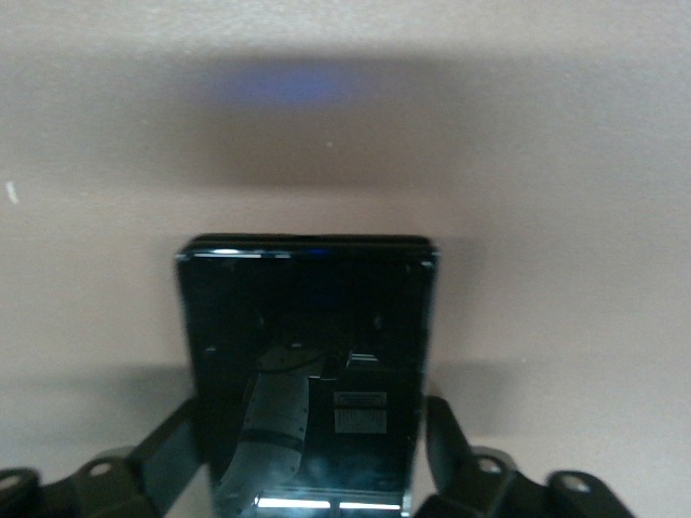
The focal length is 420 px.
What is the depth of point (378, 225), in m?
0.123
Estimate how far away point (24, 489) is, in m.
0.097
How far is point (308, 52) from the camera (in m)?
0.104
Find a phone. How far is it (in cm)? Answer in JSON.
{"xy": [308, 326], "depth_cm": 12.0}
